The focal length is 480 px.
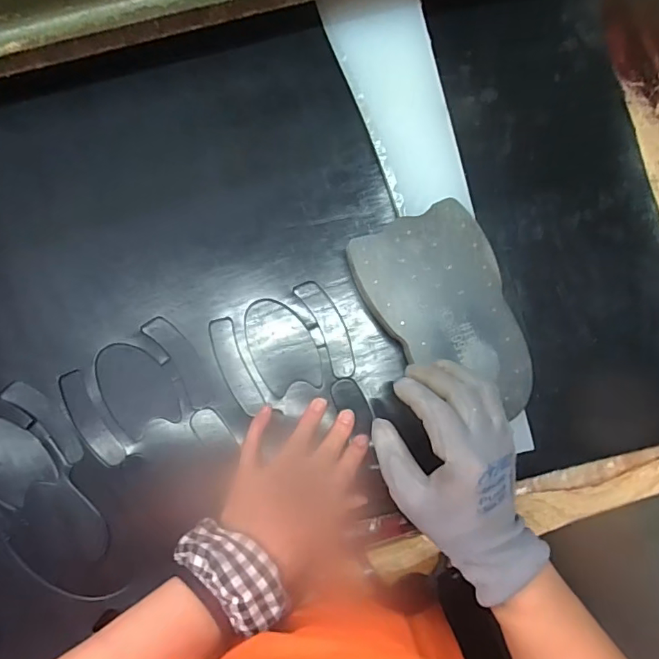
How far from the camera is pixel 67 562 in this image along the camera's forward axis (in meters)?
0.387

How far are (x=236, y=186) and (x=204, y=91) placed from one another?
3.64 inches

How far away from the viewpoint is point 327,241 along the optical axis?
43.0 cm

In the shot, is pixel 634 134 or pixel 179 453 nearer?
pixel 179 453

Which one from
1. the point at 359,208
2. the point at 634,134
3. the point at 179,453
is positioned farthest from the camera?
the point at 634,134

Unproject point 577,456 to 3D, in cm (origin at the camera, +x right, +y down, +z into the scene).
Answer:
(23.4, 12.0, 45.0)

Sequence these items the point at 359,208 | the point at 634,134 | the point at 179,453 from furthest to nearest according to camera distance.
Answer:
the point at 634,134, the point at 359,208, the point at 179,453

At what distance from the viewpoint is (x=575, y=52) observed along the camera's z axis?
1.604 feet

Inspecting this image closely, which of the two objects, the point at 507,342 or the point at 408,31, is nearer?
the point at 507,342

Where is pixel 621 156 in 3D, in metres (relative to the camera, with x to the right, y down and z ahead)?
(0.291, -0.173, 0.478)

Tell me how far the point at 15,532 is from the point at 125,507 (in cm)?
9.0

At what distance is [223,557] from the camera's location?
1.125 feet

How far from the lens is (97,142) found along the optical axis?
43.2cm

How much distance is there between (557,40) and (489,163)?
5.88 inches

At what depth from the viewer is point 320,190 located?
1.428 feet

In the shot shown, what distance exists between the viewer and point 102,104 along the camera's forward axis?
43.7cm

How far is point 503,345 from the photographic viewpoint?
0.399 metres

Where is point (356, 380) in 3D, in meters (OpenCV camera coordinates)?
(0.023, 0.044, 0.415)

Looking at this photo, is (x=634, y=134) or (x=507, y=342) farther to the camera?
(x=634, y=134)

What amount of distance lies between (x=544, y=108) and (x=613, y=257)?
6.47 inches

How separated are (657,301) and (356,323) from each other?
11.71 inches

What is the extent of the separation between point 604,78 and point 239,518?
1.799 feet

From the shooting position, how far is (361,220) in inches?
17.02
